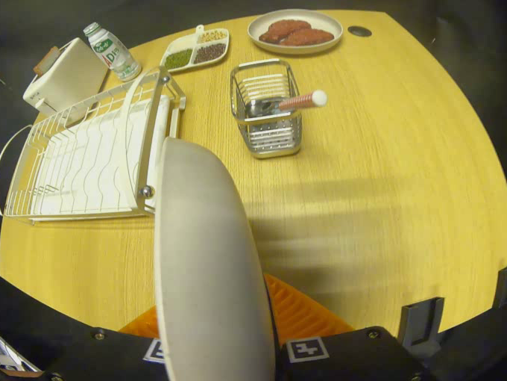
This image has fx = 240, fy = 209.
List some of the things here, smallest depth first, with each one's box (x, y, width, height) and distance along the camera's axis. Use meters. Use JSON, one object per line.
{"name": "brush with pink handle", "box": [277, 90, 50, 21], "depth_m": 0.177}
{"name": "white green bottle", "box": [84, 22, 57, 60], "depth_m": 0.372}
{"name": "brown food item", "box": [280, 28, 55, 18], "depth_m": 0.386}
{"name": "brown food item", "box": [259, 19, 52, 24], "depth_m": 0.409}
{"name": "white divided dish", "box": [29, 96, 141, 124], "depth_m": 0.413}
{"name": "white box", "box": [23, 38, 85, 77], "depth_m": 0.422}
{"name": "white divided dish", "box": [160, 25, 70, 48], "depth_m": 0.474}

